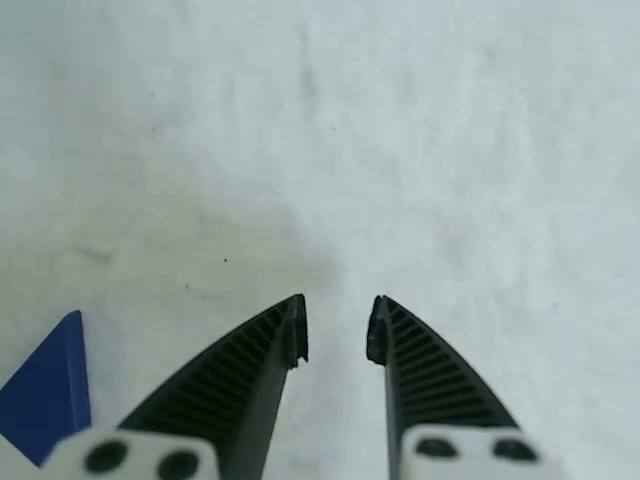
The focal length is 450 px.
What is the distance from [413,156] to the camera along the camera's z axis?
138 mm

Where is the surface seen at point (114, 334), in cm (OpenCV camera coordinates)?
(-7.2, 3.1, 15.1)

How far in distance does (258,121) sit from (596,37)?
10.3 cm

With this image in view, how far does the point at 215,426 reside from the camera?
0.081 meters

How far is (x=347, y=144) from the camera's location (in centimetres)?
13.9

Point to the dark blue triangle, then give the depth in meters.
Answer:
[45, 384], 0.144 meters

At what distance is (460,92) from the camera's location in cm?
13.5

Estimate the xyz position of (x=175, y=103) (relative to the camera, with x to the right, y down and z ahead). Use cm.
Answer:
(-4.8, -4.2, 14.0)

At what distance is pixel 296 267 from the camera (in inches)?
5.70

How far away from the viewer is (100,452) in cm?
7.1

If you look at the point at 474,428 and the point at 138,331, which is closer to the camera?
the point at 474,428

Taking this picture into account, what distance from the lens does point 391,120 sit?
0.137 metres

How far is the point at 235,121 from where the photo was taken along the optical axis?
0.139m

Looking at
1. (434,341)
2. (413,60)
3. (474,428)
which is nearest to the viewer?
(474,428)

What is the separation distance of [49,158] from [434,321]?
0.133 m

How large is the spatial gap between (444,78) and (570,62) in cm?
3.7

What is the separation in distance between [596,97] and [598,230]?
0.130 ft

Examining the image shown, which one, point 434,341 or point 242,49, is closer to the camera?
point 434,341
